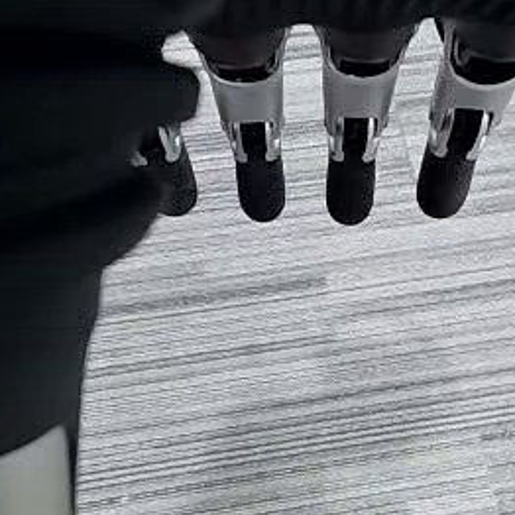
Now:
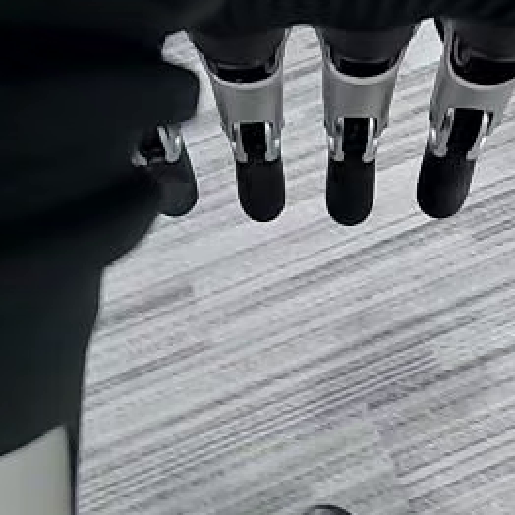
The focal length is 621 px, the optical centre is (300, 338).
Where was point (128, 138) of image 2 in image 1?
on the gripper
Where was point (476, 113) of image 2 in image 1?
on the gripper
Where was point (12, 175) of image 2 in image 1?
on the gripper
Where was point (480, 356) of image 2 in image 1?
out of view
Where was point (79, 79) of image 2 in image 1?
on the gripper
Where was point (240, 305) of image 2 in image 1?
[371, 308]
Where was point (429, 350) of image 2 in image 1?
out of view
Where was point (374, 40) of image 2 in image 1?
on the gripper
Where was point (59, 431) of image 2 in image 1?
on the gripper
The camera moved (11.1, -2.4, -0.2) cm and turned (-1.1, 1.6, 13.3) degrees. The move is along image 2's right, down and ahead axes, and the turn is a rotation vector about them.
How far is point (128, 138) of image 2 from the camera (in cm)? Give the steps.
Same point in image 1: it moves with the camera, so can't triangulate
Depth by eye ~ 6.0 cm
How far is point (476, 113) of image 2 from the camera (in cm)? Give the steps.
Same point in image 1: it moves with the camera, so can't triangulate
Depth by eye ~ 14.3 cm
